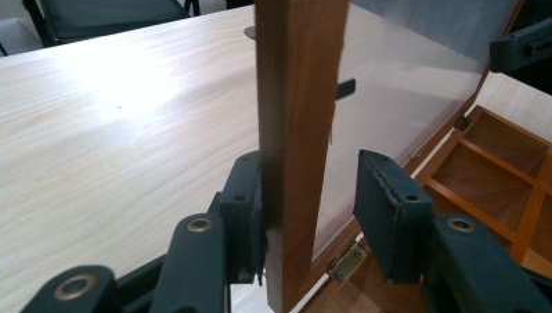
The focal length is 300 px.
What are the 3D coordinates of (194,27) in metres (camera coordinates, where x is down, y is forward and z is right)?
(-0.173, 0.400, -0.108)

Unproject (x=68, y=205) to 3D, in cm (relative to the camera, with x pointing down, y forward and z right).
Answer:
(3.3, 20.1, -13.9)

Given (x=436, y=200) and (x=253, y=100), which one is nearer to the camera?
(x=436, y=200)

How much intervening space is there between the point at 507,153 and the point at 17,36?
157.9 cm

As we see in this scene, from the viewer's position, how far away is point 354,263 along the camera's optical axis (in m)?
0.137

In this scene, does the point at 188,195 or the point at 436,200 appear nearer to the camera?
the point at 436,200

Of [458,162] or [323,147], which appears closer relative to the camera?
[323,147]

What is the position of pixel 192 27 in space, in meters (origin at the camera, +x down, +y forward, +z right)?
(-0.173, 0.399, -0.110)

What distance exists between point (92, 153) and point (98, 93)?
7.7 cm

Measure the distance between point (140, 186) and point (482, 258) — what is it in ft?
0.703

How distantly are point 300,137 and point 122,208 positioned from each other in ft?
0.609

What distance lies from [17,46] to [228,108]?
129.8 centimetres

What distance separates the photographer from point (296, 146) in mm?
63

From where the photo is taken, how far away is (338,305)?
0.179m

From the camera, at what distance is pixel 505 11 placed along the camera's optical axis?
0.206m

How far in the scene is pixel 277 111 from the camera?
5.8cm

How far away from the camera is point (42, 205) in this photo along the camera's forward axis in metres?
0.199

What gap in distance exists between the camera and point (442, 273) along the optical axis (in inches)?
2.51

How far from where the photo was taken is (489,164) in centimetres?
21.6

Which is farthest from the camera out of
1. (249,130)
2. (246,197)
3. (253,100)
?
(253,100)

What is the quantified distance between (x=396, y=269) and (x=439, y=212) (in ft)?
0.444

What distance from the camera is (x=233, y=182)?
81 mm

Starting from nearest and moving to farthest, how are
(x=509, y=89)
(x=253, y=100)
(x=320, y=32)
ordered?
(x=320, y=32)
(x=253, y=100)
(x=509, y=89)
